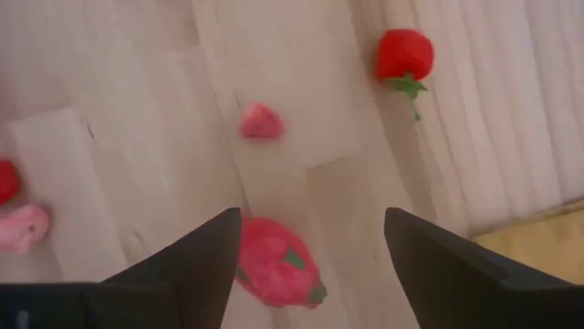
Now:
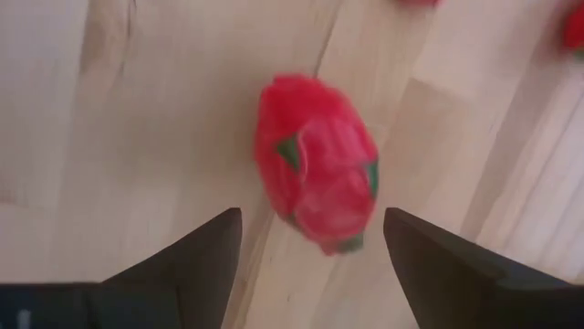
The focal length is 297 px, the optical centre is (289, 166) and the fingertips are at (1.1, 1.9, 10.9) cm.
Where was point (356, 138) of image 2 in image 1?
[279, 242]
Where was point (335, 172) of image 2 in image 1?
[267, 273]
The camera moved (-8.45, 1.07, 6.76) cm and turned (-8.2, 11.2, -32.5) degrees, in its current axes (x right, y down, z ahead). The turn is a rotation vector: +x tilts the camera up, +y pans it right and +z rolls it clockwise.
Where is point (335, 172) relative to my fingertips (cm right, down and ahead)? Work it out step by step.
Same point in image 1: (267, 273)
Lens distortion: small
Without the rotation = (267, 273) rotated by (8.2, -11.2, 32.5) degrees = (168, 188)
Parallax in x = 168 - 335 = -167 px
Pixels from centre = 168 - 289 = -121 px
Depth = (focal length × move right - pixels from centre × move ahead) / parallax = (297 × (-8.45) - (-121) × 6.76) / (-167) = (-2509.65 - (-817.96)) / (-167) = -1691.69 / (-167) = 10.1 cm
Right of the camera = (x - centre x) × depth / focal length = (335 - 289) × 10.1 / 297 = 1.6 cm
Down from the camera = (y - centre y) × depth / focal length = (172 - 166) × 10.1 / 297 = 0.2 cm
From the fingertips = (right, down, depth) - fingertips = (1.6, 0.2, 10.1) - (1.1, 1.9, 10.9) = (0.5, -1.7, -0.8) cm
Would closing now pinch that exact spot? no
